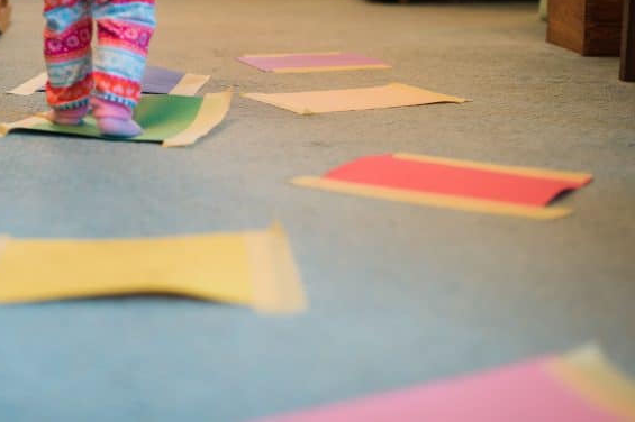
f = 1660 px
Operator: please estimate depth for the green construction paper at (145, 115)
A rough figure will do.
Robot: The green construction paper at (145, 115) sits 2.18 meters from the camera.
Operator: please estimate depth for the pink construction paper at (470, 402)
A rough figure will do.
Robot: The pink construction paper at (470, 402) sits 1.34 meters from the camera.
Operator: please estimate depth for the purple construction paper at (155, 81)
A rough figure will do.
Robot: The purple construction paper at (155, 81) sits 2.45 meters from the camera.
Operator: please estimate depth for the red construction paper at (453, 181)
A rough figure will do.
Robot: The red construction paper at (453, 181) sits 1.82 meters from the camera.
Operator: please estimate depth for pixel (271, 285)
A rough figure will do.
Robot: Pixel (271, 285) sits 1.53 meters from the camera.
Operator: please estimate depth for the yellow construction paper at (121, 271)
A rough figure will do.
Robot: The yellow construction paper at (121, 271) sits 1.55 meters from the camera.
